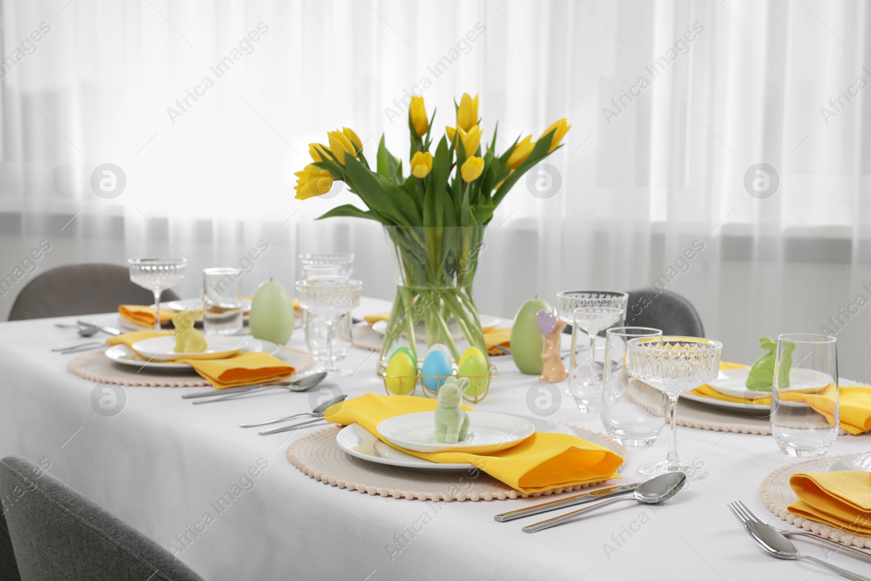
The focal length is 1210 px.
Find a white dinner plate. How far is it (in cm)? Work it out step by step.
Pixel: (402, 459)
Edge pixels: (342, 448), (572, 433)
Size in the image = √((572 − 342)² + (448 − 433)²) = 230 px
Actual size ≈ 27.3 cm
Distance = focal length × actual size ÷ size in the image = 1210 × 27.3 ÷ 230 = 143.6 cm
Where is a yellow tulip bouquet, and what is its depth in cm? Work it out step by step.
Pixel: (429, 211)
Edge pixels: (416, 354), (421, 98)
Size in the image = √((421 − 416)² + (354 − 98)²) = 256 px
Actual size ≈ 38.8 cm
Distance = focal length × actual size ÷ size in the image = 1210 × 38.8 ÷ 256 = 183.4 cm
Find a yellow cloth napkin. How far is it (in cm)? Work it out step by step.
Pixel: (503, 464)
Edge pixels: (331, 407), (618, 477)
Size in the image = √((618 − 331)² + (477 − 407)²) = 295 px
Actual size ≈ 33.0 cm
Distance = focal length × actual size ÷ size in the image = 1210 × 33.0 ÷ 295 = 135.4 cm
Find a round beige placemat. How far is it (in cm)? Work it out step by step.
Pixel: (409, 479)
Edge pixels: (289, 461), (618, 482)
Size in the image = √((618 − 289)² + (482 − 461)²) = 330 px
Actual size ≈ 37.6 cm
Distance = focal length × actual size ÷ size in the image = 1210 × 37.6 ÷ 330 = 137.9 cm
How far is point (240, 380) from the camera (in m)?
1.842
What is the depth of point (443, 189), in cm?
180.8
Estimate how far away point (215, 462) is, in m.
1.515
